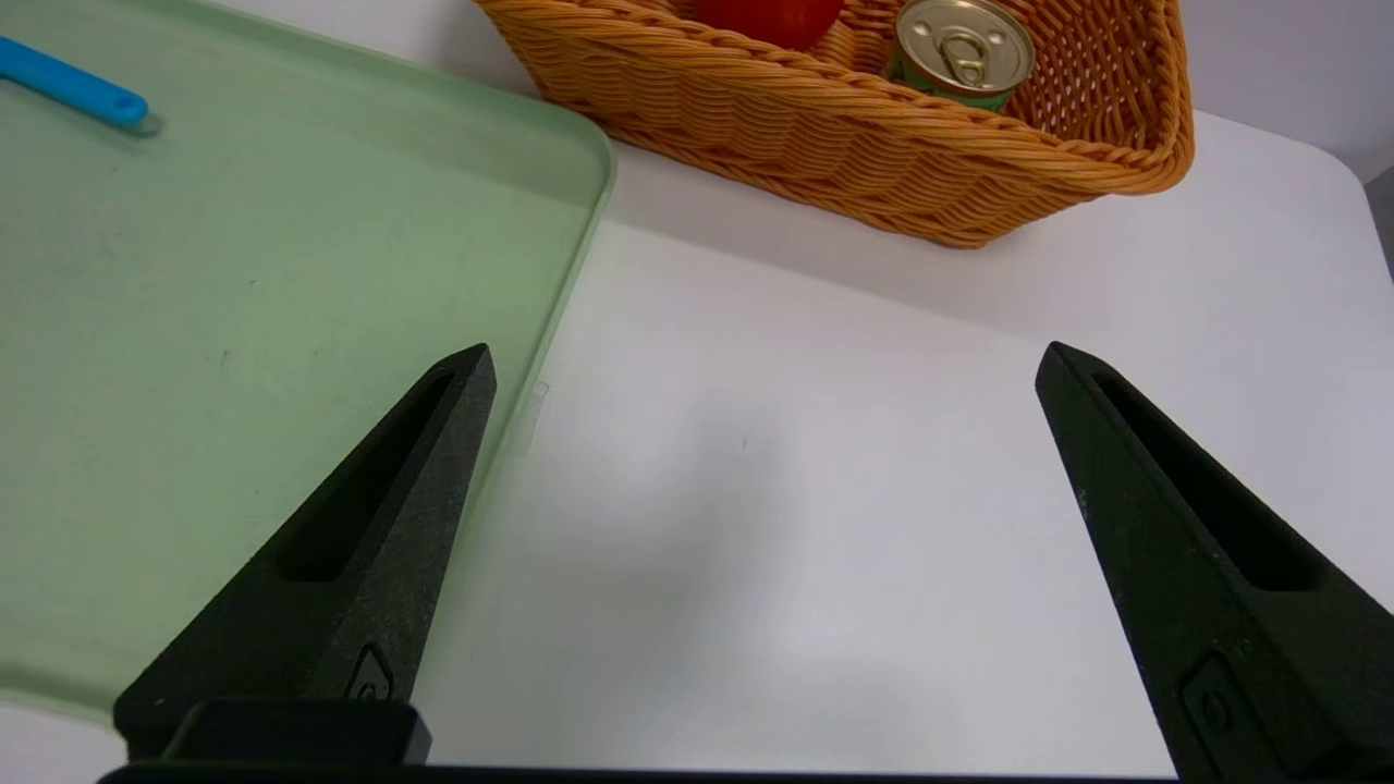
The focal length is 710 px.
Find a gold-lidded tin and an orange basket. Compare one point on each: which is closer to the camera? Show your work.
Gold-lidded tin: at (965, 50), depth ≈ 32.8 cm
Orange basket: at (791, 121), depth ≈ 27.6 cm
Comparison: 27.6 < 32.8
Closer to the camera: orange basket
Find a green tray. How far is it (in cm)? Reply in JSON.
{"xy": [258, 257], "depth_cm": 27.1}
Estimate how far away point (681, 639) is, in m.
0.234
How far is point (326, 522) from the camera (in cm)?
7.9
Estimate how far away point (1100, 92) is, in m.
0.309
